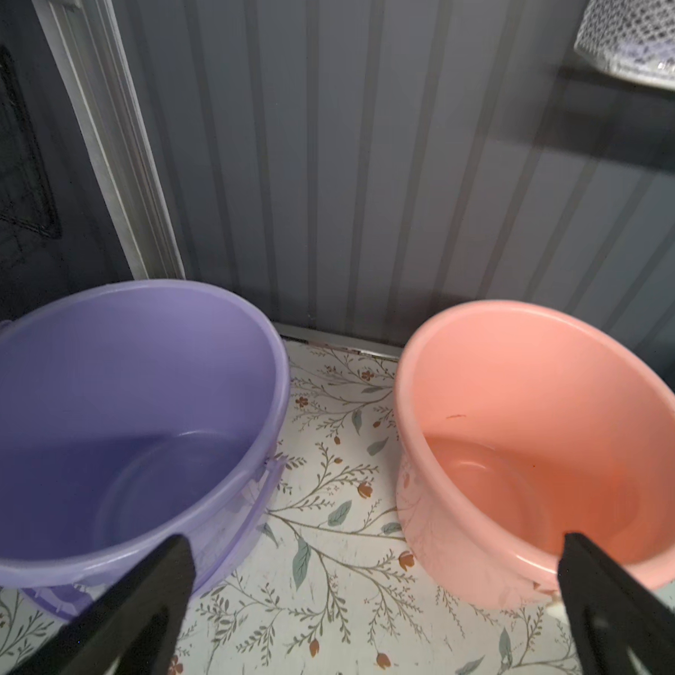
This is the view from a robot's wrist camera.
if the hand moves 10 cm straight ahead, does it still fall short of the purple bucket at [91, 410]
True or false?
True.

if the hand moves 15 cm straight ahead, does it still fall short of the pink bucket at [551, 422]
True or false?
True.

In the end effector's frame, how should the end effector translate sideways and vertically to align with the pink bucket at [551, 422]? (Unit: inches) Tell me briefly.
It's 7.0 in right and 6.0 in down.

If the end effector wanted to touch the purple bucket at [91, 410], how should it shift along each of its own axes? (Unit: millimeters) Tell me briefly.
Shift 244 mm left, 113 mm down and 204 mm forward.

